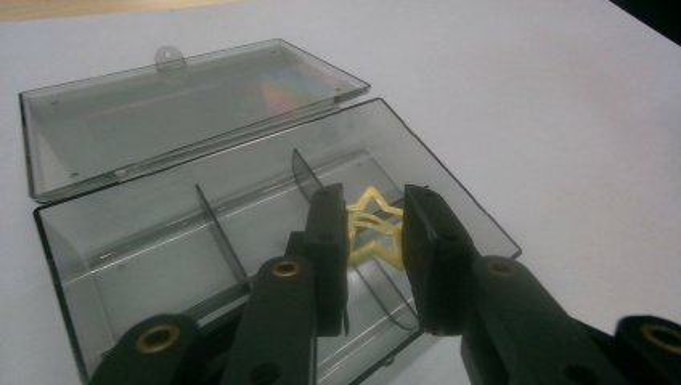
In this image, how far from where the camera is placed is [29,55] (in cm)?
23.6

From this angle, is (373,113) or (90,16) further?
(90,16)

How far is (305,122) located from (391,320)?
118 millimetres

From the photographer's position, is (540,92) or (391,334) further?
(540,92)

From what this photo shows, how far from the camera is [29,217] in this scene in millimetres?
178

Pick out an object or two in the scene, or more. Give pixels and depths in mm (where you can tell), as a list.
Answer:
- small yellow star (373, 230)
- divided box (159, 241): 181 mm

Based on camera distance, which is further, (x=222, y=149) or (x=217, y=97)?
(x=217, y=97)

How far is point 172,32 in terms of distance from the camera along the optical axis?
0.278 m

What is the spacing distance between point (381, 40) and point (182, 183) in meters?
0.245

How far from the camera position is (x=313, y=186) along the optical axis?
0.202 metres

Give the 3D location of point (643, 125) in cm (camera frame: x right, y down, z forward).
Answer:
(30.6, -6.8, 35.0)

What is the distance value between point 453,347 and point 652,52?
0.513 m

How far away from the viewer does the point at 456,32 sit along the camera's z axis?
37.3 cm

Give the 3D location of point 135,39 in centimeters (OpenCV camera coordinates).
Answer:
(-15.7, -11.8, 26.4)

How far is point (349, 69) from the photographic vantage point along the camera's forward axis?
0.982ft

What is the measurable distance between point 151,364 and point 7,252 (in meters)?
0.175

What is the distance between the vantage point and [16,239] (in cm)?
17.1

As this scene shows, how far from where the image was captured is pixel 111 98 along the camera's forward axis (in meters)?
0.227
